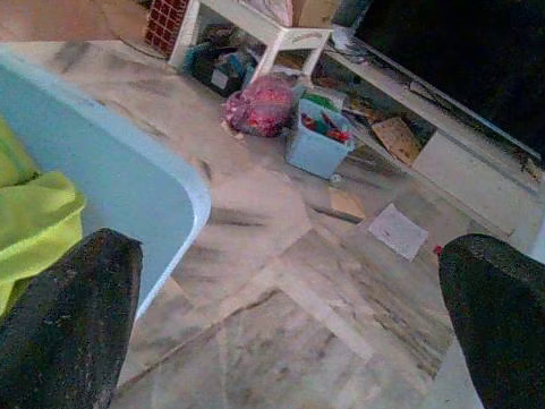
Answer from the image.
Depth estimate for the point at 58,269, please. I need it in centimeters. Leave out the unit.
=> 7.5
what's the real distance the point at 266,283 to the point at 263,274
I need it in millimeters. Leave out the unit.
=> 29
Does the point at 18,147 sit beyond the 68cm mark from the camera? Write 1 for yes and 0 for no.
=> 0
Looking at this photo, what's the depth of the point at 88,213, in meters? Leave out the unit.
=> 0.355
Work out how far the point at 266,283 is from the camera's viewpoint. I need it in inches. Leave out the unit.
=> 45.8
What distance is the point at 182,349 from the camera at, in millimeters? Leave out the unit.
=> 929
